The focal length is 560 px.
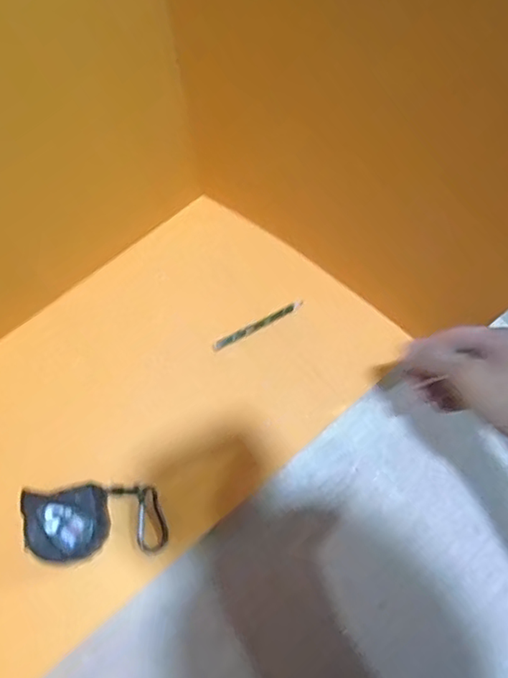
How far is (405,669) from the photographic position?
0.515m

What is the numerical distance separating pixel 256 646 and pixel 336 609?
8.1 cm

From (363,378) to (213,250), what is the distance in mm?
211

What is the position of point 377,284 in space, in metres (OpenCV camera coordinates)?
(0.127, -0.057, 0.577)

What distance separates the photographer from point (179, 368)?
0.583 meters

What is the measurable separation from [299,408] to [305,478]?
0.229ft

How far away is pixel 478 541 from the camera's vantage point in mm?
548

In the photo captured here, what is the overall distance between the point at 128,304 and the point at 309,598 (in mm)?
341

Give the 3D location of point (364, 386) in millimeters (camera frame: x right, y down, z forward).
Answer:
(113, 48, 574)

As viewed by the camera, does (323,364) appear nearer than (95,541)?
No

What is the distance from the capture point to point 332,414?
572mm

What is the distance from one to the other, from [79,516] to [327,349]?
0.287 m

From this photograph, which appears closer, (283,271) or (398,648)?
(398,648)

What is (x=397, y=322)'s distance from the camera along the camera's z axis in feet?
1.919

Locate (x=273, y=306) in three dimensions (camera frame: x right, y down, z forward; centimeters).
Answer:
(2.0, -3.5, 60.3)

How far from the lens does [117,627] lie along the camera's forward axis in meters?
0.529

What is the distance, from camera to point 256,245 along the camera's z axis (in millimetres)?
617

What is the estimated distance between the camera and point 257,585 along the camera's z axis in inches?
21.31

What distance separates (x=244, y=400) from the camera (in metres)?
0.575

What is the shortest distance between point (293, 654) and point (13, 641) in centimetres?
26.0

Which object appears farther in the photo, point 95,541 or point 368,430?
point 368,430
